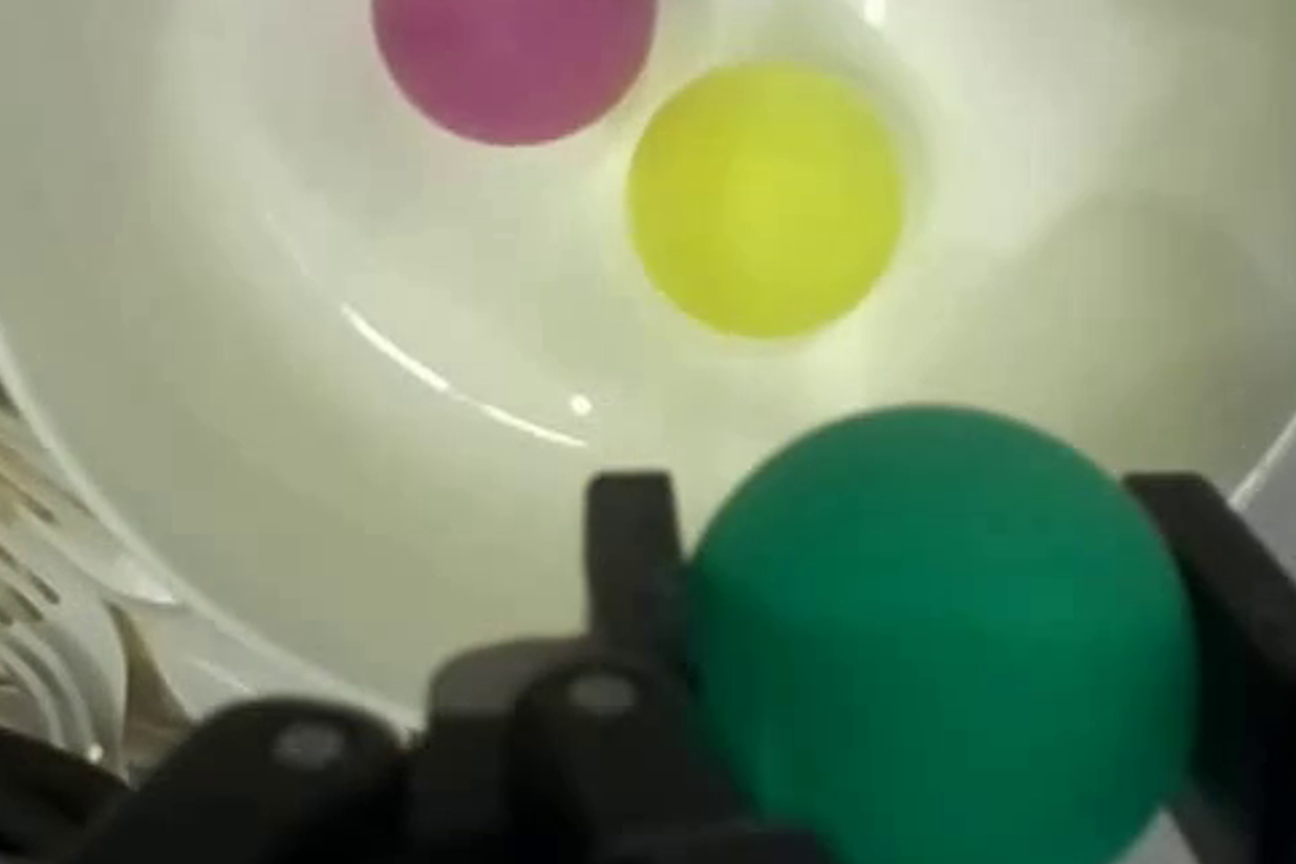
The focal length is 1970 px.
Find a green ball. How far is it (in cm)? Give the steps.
Pixel: (937, 586)
Edges: (744, 485), (1147, 819)
Span in pixels = √((1147 - 744)² + (819 - 485)²) = 523 px
True span ≈ 3.9 cm
Distance = focal length · true span / span in pixels = 1970 · 3.9 / 523 = 14.7 cm
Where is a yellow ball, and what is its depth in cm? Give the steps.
Pixel: (760, 189)
Edges: (629, 199), (902, 199)
Span in pixels = 902 - 629 = 273 px
True span ≈ 3.9 cm
Distance = focal length · true span / span in pixels = 1970 · 3.9 / 273 = 28.1 cm
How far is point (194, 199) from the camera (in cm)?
28.6
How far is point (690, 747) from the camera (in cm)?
12.0
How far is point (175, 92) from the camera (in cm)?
28.2
